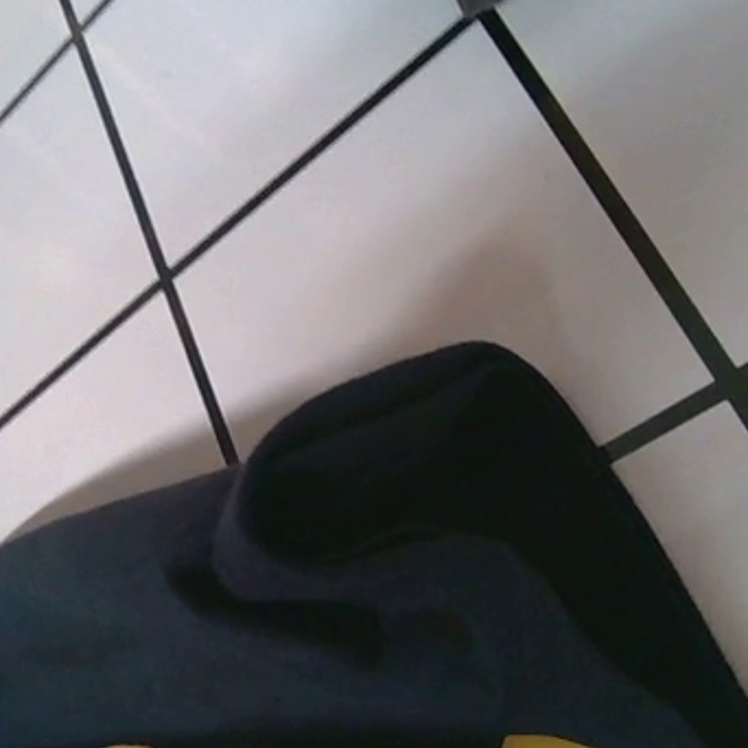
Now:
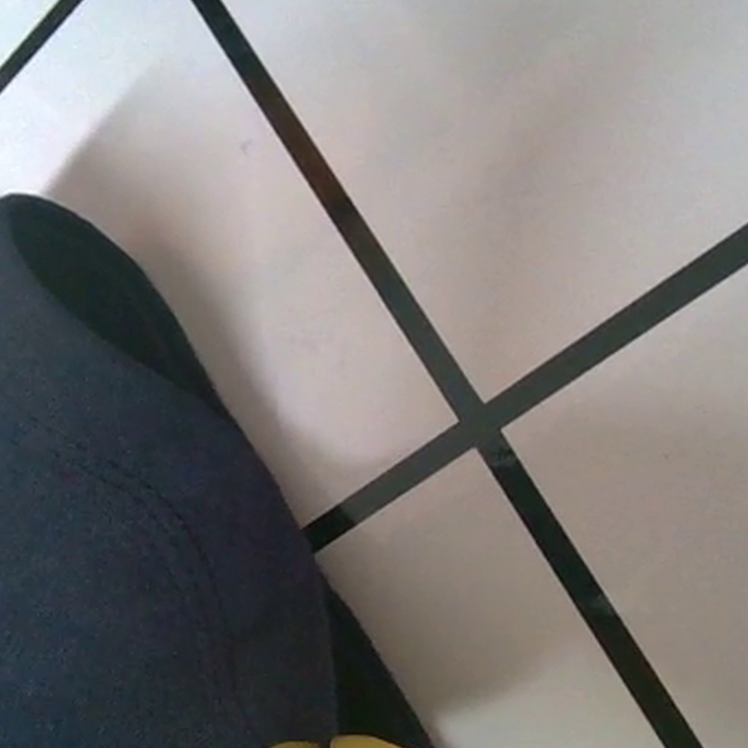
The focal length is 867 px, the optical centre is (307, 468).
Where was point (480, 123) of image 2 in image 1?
[747, 161]
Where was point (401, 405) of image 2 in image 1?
[666, 368]
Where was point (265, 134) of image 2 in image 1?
[566, 167]
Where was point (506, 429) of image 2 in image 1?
out of view
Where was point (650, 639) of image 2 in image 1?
out of view
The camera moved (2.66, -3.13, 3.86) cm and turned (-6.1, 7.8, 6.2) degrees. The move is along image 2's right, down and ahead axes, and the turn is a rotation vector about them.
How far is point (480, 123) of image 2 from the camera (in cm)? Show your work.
Match in image 1: (747, 161)
Lens distortion: small
With the camera's turn undone = (747, 161) rotated by (6.1, -7.8, -6.2) degrees = (584, 33)
Parallax in x = 584 - 480 = 104 px
Pixels from centre = 584 - 307 = 277 px
Depth = (focal length * move right - pixels from centre * move ahead) / parallax = (867 * 2.66 - 277 * 3.86) / 104 = (2306.22 - 1069.22) / 104 = 1237 / 104 = 11.9 cm
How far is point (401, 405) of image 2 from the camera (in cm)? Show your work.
Match in image 1: (666, 368)
Lens distortion: small
With the camera's turn undone = (666, 368) rotated by (6.1, -7.8, -6.2) degrees = (523, 248)
Parallax in y = 248 - 405 = -157 px
Pixels from centre = 248 - 468 = -220 px
Depth = (focal length * move down - pixels from centre * move ahead) / parallax = (867 * (-3.13) - (-220) * 3.86) / (-157) = (-2713.71 - (-849.2)) / (-157) = -1864.51 / (-157) = 11.9 cm
